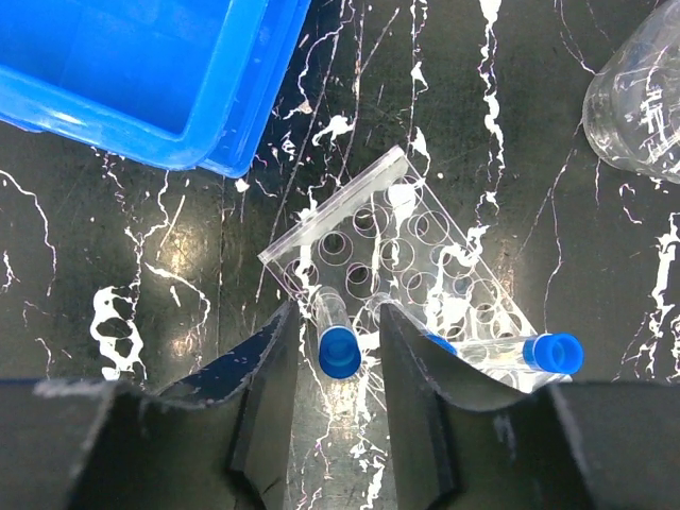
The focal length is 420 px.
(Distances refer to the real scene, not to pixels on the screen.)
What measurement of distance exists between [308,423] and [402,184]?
0.134 metres

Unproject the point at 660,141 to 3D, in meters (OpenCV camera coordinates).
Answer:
(0.127, -0.047, 0.165)

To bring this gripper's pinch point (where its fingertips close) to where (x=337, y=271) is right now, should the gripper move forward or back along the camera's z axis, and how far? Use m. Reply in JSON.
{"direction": "forward", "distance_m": 0.062}

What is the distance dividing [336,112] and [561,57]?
11.6 cm

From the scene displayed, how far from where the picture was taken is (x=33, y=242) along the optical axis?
203 millimetres

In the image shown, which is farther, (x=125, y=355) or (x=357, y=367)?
(x=125, y=355)

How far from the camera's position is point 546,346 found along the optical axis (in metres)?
0.134

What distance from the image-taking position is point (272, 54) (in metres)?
0.180

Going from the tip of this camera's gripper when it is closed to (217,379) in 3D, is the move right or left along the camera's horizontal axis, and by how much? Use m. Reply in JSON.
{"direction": "left", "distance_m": 0.023}

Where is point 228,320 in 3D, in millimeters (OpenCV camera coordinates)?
(-59, 31, 212)

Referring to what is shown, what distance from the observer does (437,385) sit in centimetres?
7.7

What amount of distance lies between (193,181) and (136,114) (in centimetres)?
4.0

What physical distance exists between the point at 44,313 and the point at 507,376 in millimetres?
234

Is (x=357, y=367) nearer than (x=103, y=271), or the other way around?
(x=357, y=367)

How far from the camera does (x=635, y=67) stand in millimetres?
163

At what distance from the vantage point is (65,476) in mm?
30

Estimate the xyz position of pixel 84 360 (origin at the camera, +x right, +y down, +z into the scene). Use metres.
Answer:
(-0.133, 0.052, 0.210)

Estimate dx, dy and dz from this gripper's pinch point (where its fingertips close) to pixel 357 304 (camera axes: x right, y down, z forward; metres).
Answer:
(0.009, 0.004, 0.064)

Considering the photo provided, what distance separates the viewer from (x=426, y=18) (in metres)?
0.201

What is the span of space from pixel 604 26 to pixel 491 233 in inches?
4.59

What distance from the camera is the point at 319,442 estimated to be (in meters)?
0.221

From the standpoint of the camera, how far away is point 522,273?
8.51 inches

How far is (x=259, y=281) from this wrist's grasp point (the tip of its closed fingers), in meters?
0.074

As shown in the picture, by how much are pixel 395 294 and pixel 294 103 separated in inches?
4.23
